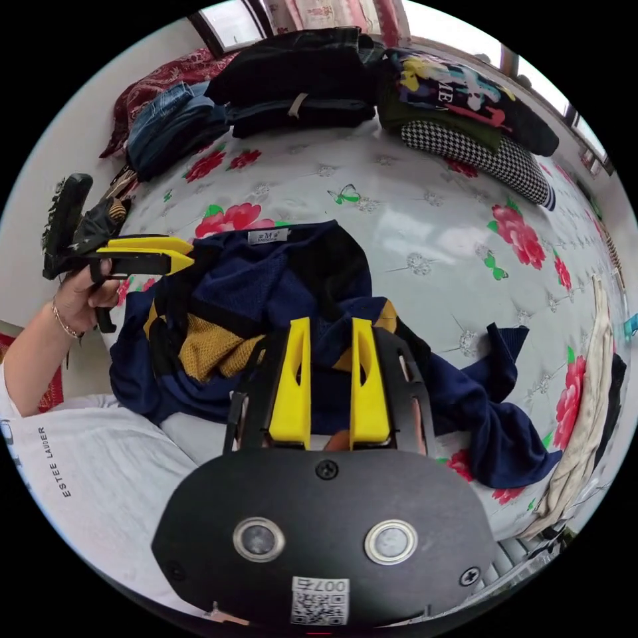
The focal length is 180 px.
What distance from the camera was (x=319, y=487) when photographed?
0.130ft

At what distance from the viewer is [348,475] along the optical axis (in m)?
0.042

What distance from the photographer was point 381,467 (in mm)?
43

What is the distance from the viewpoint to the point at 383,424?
0.061 m

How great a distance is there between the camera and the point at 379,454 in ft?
0.154
